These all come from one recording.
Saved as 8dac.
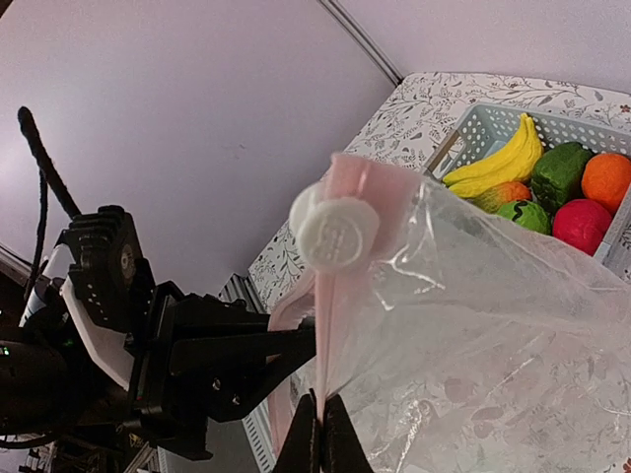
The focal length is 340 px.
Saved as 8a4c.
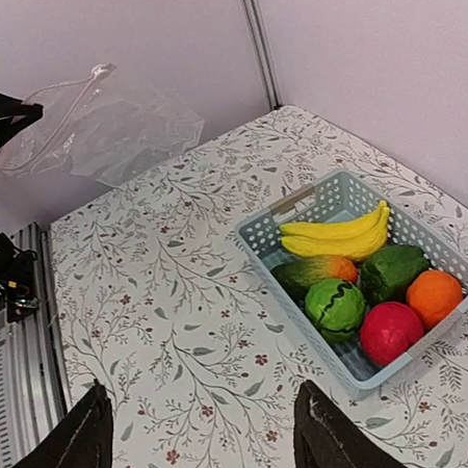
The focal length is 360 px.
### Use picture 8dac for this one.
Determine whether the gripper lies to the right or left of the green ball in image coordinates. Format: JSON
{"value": "left"}

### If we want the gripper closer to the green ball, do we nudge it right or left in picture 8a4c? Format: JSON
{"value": "right"}

